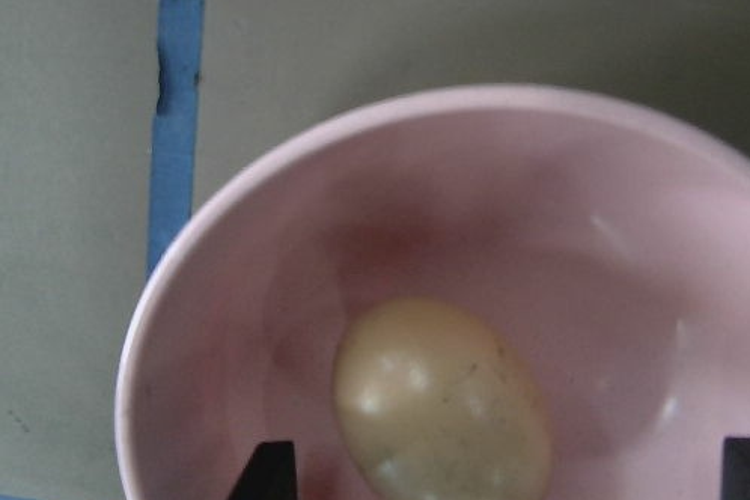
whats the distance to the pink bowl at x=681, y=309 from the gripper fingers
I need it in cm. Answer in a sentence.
The gap from the gripper tips to the pink bowl at x=681, y=309 is around 5.2 centimetres.
